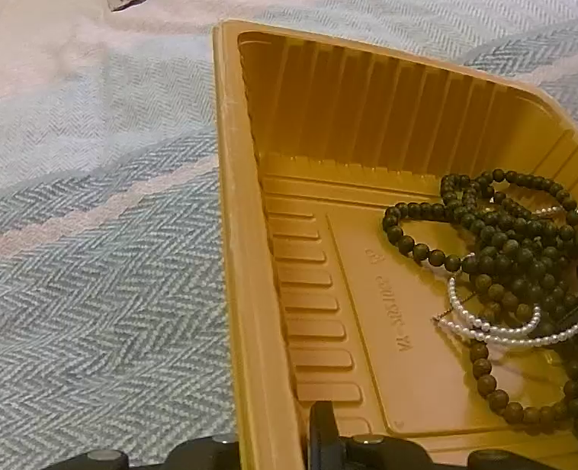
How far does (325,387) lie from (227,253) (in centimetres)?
7.0

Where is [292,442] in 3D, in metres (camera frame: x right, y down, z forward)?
(0.001, 0.043, 0.114)

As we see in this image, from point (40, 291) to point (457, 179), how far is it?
0.910ft

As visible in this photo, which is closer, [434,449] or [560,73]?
[434,449]

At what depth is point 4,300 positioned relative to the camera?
36.3 cm

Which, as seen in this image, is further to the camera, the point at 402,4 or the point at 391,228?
the point at 402,4

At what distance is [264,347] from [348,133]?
0.195m

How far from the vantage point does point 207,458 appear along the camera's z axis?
0.100 m

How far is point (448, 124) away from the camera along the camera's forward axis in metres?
0.313

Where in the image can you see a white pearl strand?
(505,338)

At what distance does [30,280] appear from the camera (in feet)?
1.219

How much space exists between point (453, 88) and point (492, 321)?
0.140 meters

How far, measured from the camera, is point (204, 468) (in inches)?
3.76

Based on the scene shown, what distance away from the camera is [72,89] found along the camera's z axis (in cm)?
55.8

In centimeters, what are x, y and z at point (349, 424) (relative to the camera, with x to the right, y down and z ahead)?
(2.1, 6.5, 18.7)

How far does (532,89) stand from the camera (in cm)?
31.7

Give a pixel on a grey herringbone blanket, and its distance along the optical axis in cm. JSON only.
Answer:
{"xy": [11, 249], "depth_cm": 39.7}

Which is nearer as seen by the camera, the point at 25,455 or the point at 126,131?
the point at 25,455

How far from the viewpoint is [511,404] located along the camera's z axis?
20.1cm

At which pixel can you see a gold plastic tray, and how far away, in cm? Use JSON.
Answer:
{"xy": [286, 219], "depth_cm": 26.2}
